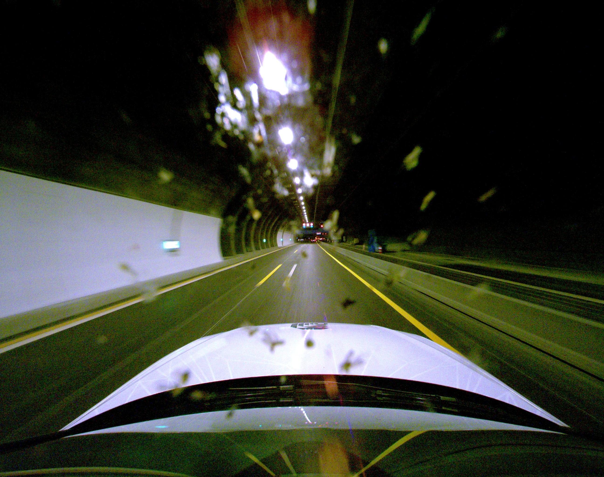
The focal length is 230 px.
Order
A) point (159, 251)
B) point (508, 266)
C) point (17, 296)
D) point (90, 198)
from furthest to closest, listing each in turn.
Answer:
point (508, 266) > point (159, 251) > point (90, 198) > point (17, 296)

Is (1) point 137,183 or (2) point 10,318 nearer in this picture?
(2) point 10,318

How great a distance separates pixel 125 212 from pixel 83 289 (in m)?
2.77

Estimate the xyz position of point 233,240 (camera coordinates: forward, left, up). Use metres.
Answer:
(19.15, 6.17, -0.28)

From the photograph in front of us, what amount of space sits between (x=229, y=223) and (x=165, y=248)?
8729 mm

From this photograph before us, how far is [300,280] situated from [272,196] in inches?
711

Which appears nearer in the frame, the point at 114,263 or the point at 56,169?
the point at 56,169

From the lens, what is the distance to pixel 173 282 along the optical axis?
7.93 meters

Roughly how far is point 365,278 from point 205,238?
10234mm

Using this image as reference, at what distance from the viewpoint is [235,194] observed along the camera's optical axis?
15976mm

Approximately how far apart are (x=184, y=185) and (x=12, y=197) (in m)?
5.75

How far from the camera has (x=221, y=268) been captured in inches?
462

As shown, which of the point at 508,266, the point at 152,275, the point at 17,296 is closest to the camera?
the point at 17,296

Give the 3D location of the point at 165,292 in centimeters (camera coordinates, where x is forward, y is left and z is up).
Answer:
(651, 405, -158)

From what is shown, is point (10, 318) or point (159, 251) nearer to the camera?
point (10, 318)

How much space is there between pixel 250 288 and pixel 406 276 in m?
4.86

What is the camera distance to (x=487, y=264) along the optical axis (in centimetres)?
1129

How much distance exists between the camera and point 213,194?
43.8 feet

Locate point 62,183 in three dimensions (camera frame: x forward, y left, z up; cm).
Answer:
(574, 620, 134)

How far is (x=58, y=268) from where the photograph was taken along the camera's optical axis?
578 centimetres

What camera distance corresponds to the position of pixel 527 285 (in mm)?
6722

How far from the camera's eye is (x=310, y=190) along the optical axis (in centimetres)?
3047

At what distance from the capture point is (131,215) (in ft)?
26.7
